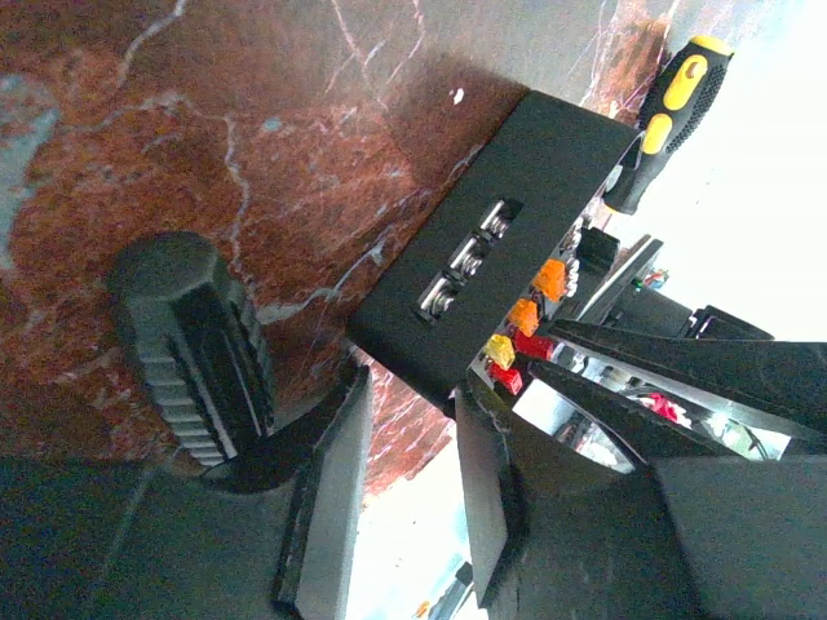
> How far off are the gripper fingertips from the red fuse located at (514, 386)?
4.4 centimetres from the fingertips.
